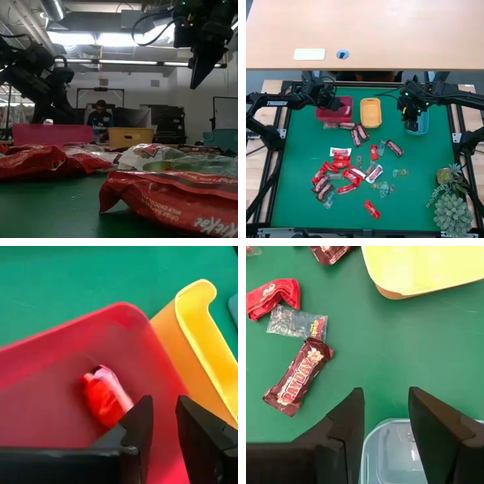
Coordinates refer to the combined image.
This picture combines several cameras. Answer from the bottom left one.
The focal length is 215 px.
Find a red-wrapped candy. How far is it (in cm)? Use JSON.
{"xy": [102, 395], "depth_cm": 15.5}
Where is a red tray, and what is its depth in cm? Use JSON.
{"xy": [57, 332], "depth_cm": 11.0}
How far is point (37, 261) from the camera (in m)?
0.18
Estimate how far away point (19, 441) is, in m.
0.13
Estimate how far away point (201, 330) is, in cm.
27.5
